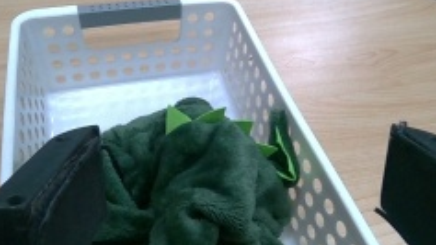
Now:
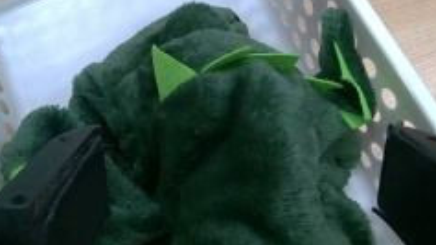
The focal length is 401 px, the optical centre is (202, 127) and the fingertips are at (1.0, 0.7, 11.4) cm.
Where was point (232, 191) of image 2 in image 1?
[203, 173]
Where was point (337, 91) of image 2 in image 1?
[275, 159]
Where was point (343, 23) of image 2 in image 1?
[281, 115]
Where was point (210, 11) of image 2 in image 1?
[204, 101]
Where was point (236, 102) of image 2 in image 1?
[212, 136]
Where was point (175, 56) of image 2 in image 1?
[182, 111]
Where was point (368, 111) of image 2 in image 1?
[295, 175]
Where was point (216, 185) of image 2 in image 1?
[193, 173]
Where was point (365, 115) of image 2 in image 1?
[293, 176]
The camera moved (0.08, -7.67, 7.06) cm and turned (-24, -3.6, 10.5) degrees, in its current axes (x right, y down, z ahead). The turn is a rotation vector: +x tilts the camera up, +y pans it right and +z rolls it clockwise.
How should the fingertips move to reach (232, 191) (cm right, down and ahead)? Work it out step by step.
In image 1: (203, 173)
Lens distortion: small
Corrected for the turn = (203, 173) rotated by (24, 3.6, -10.5) degrees = (222, -2)
Parallax in y = -2 − 191 = -193 px
Pixels from centre = -2 − 127 = -129 px
Depth = (focal length × move down − pixels from centre × move ahead) ÷ parallax = (401 × (-7.67) − (-129) × 7.06) ÷ (-193) = (-3075.67 − (-910.74)) ÷ (-193) = -2164.93 ÷ (-193) = 11.2 cm
Right of the camera = (x − centre x) × depth ÷ focal length = (232 − 202) × 11.2 ÷ 401 = 0.8 cm
Down from the camera = (y − centre y) × depth ÷ focal length = (191 − 127) × 11.2 ÷ 401 = 1.8 cm
Offset = (right, down, depth) − fingertips = (0.8, 1.8, 11.2) − (1.0, 0.7, 11.4) = (-0.2, 1.1, -0.2) cm
Between the fingers? yes
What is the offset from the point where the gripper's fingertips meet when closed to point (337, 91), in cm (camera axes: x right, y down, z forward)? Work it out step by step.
In image 1: (275, 159)
Lens distortion: small
Corrected for the turn = (275, 159) rotated by (24, 3.6, -10.5) degrees = (296, -32)
Parallax in y = -32 − 91 = -123 px
Pixels from centre = -32 − 127 = -159 px
Depth = (focal length × move down − pixels from centre × move ahead) ÷ parallax = (401 × (-7.67) − (-159) × 7.06) ÷ (-123) = (-3075.67 − (-1122.54)) ÷ (-123) = -1953.13 ÷ (-123) = 15.9 cm
Right of the camera = (x − centre x) × depth ÷ focal length = (337 − 202) × 15.9 ÷ 401 = 5.4 cm
Down from the camera = (y − centre y) × depth ÷ focal length = (91 − 127) × 15.9 ÷ 401 = -1.4 cm
Offset = (right, down, depth) − fingertips = (5.4, -1.4, 15.9) − (1.0, 0.7, 11.4) = (4.4, -2.1, 4.5) cm
Between the fingers? no
